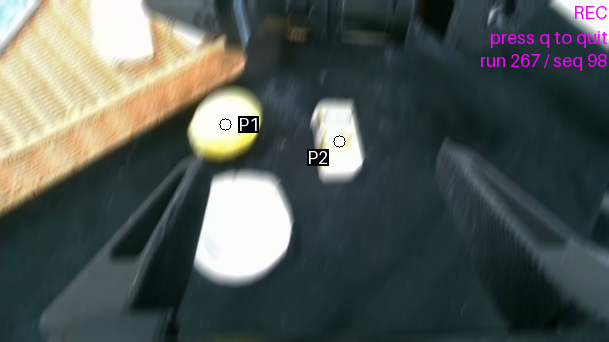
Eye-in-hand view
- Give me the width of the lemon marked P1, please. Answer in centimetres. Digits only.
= 8.0
